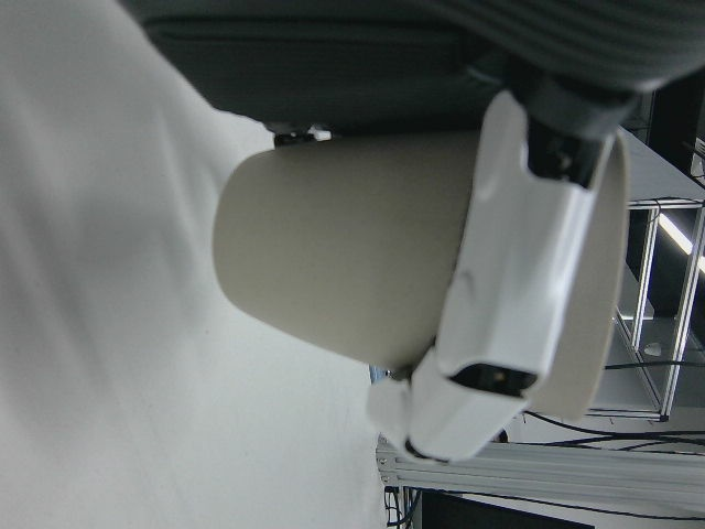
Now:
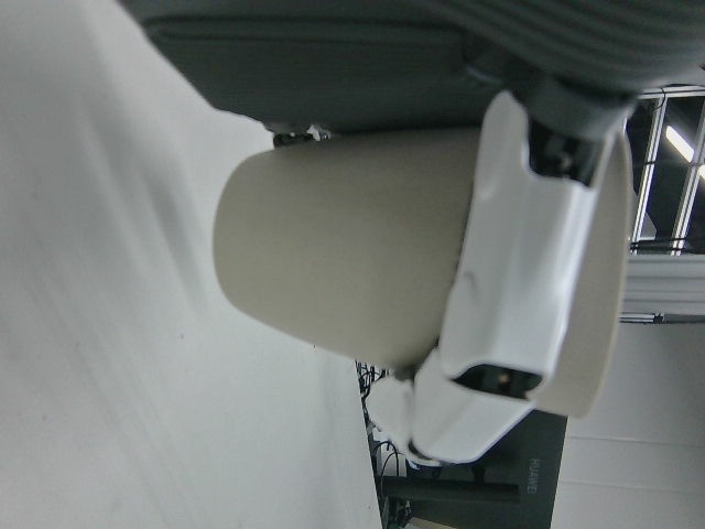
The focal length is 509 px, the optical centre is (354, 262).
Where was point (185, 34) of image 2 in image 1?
on the gripper
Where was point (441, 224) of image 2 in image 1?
moved
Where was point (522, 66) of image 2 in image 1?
on the gripper
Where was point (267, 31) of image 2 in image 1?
on the gripper
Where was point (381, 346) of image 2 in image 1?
moved
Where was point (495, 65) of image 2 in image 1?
on the gripper
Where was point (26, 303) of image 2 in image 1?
out of view
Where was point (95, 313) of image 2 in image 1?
out of view
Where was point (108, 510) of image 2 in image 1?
out of view
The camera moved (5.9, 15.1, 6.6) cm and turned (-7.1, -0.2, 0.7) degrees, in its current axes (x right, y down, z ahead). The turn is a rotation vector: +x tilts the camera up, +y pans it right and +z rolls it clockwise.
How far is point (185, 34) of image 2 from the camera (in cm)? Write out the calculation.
Same point in image 1: it moves with the camera, so can't triangulate
Depth ~ 7.8 cm
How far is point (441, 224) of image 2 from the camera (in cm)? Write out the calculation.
Same point in image 1: it moved, so can't triangulate
Depth ~ 10.3 cm
